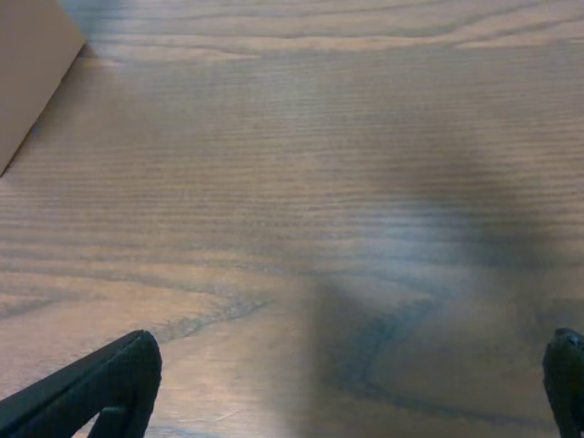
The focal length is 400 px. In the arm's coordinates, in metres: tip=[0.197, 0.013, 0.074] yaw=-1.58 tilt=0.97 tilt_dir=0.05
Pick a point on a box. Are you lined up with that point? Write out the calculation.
Box: at (24, 40)
Going straight down, the gripper lands at: (366, 401)
Error right in the image ~ -0.222 m
Error up in the image ~ 0.213 m
Image right, in the arm's axes = (cos(yaw), sin(yaw)) = (cos(-1.58), sin(-1.58)) = (-0.009, -1.000)
Image up, in the arm's axes = (-sin(yaw), cos(yaw)) = (1.000, -0.009)
Move = error right * image right + error up * image up = -0.222 * (-0.009, -1.000) + 0.213 * (1.000, -0.009) = (0.215, 0.220) m
Target = tip + move = (0.197, 0.013) + (0.215, 0.220) = (0.412, 0.233) m
Length of the move = sqrt(0.215**2 + 0.220**2) = 0.308 m
Lined up (within 0.02 m)? 0.308 >= 0.02, so no
